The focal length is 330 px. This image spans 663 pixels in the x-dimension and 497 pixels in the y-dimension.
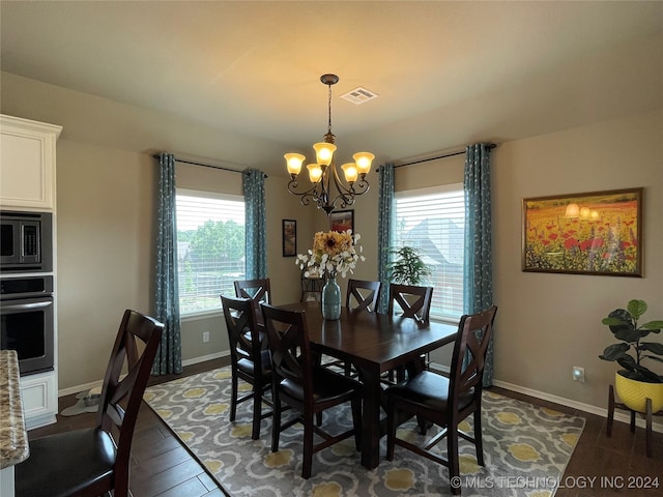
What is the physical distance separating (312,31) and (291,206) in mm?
3179

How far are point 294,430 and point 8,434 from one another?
2.15 metres

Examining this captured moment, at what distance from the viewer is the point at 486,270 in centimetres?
349

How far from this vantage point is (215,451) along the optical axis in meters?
2.39

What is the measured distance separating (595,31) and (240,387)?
4182 mm

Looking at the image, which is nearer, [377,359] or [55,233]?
[377,359]

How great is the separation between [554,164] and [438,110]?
4.05ft

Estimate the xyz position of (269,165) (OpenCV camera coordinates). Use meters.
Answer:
(-0.91, -1.22, 4.86)

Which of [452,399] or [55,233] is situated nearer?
[452,399]

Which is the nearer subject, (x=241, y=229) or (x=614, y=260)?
(x=614, y=260)

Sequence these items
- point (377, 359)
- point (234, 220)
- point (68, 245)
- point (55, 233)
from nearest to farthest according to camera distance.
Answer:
point (377, 359) < point (55, 233) < point (68, 245) < point (234, 220)

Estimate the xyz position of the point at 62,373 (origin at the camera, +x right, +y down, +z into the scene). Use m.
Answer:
(-2.70, 1.25, 3.32)

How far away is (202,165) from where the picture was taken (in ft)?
13.9

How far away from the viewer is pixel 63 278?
3.31m

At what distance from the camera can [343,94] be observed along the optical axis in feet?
10.5

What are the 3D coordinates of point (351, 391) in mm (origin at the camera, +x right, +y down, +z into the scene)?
(137, 972, 2240)

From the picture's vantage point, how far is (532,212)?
3281 millimetres

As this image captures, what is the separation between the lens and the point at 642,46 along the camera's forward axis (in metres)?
2.32

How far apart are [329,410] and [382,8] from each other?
314 cm

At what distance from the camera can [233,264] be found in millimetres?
4680

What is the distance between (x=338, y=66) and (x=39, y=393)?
3.62 m

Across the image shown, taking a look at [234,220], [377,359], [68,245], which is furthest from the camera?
[234,220]

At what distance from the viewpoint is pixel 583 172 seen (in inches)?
117
